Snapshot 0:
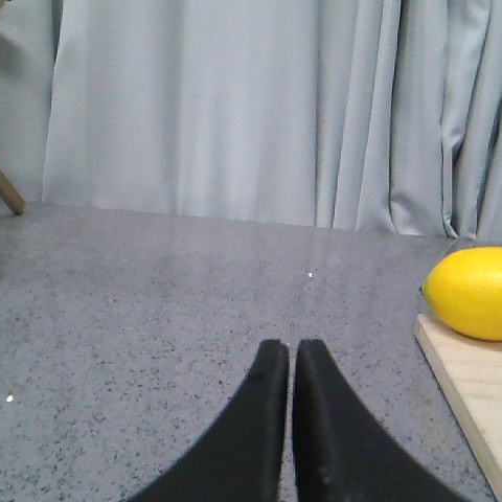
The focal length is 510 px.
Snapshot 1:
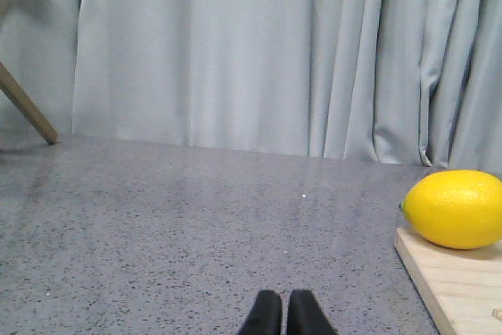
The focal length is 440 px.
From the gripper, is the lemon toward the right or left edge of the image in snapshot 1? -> Right.
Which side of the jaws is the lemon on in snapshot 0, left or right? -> Right.
